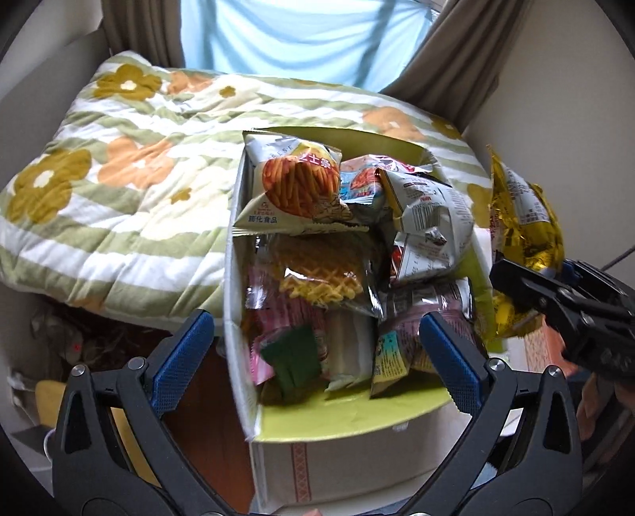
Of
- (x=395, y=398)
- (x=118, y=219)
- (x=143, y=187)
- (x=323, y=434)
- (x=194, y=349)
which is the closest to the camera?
(x=194, y=349)

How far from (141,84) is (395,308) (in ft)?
3.628

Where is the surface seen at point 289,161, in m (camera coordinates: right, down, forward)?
(-0.021, -0.066, 0.186)

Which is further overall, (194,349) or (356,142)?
(356,142)

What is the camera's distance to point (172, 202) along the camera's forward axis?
0.509m

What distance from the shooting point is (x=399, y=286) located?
20.2cm

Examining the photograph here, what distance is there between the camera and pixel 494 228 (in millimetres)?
126

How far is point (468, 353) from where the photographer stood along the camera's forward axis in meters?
0.073

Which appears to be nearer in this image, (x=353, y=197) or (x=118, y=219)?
(x=353, y=197)

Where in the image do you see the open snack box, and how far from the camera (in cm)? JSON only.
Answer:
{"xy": [318, 421], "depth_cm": 14.6}

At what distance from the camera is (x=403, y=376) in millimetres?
179

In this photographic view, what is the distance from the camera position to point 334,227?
0.213m

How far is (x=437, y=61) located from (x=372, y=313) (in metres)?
1.351

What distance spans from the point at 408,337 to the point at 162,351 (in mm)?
179

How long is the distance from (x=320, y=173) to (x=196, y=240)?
1.227 feet

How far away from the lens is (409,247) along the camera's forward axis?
201 mm

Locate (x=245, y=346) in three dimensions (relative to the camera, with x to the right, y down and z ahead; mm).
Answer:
(-55, 79, 172)

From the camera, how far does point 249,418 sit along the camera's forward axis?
0.120 metres
